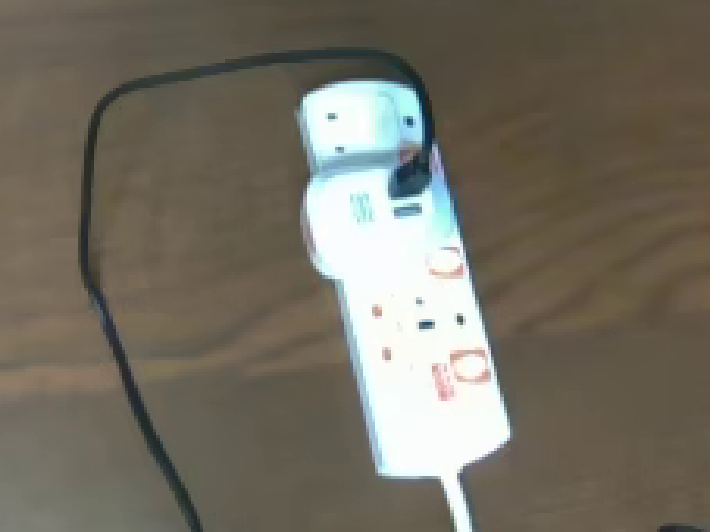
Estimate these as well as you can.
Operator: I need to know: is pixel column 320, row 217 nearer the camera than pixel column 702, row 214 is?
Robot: yes
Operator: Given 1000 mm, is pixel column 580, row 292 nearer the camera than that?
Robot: yes
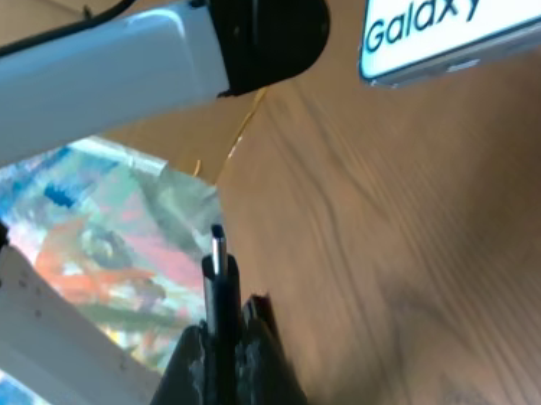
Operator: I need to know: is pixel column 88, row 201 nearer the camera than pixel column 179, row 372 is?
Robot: no
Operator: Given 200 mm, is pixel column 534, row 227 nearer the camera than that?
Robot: no
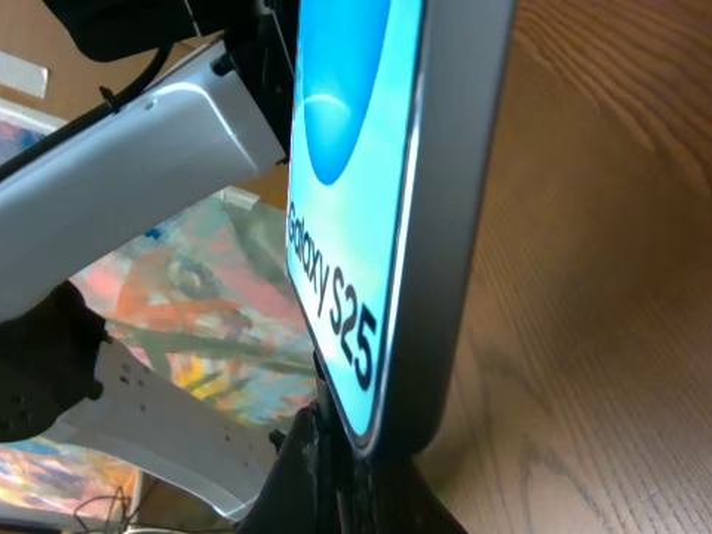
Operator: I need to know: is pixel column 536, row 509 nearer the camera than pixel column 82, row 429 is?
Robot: no
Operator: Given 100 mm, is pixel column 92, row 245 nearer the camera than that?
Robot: no
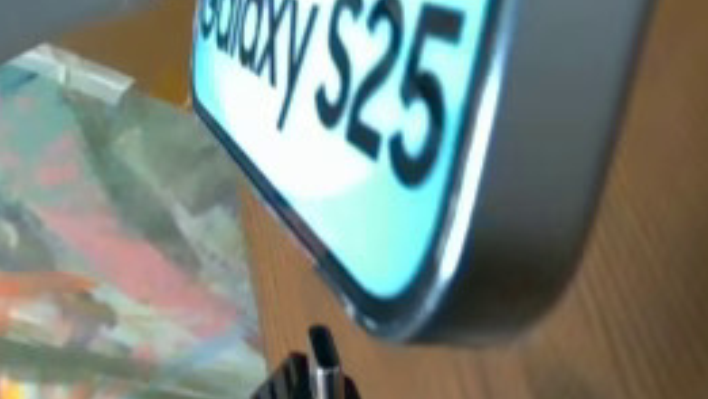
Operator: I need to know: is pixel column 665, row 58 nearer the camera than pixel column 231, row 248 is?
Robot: yes
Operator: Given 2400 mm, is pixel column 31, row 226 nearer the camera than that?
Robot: yes
